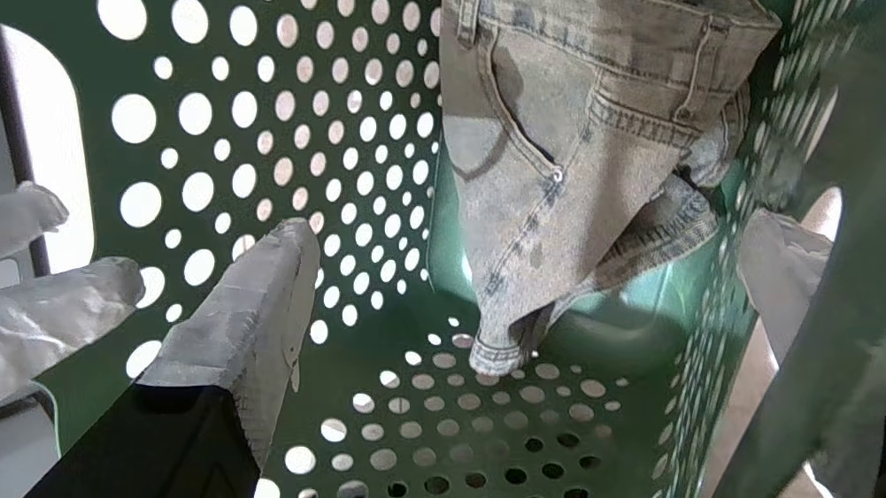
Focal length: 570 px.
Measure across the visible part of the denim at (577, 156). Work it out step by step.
True span ≈ 17.9 cm
Endpoints: (449, 156), (731, 156)
Apparent span = 731 - 449 = 282 px
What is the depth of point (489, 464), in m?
0.348
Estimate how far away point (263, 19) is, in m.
0.283
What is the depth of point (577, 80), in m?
0.312
